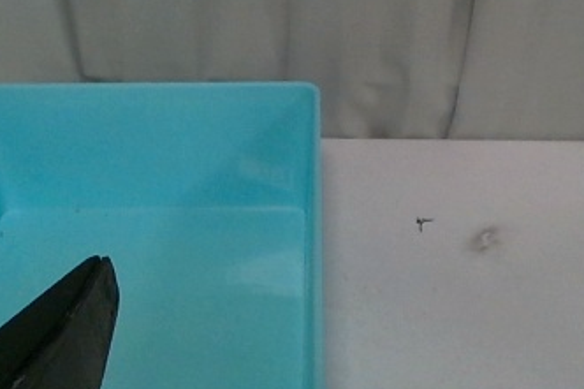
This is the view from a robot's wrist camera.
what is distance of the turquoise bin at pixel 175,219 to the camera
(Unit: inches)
20.2 in.
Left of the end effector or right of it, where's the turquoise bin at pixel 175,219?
Left.
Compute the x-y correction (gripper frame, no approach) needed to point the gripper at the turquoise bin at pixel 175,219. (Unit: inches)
Left by 4.6 in, down by 10.0 in.
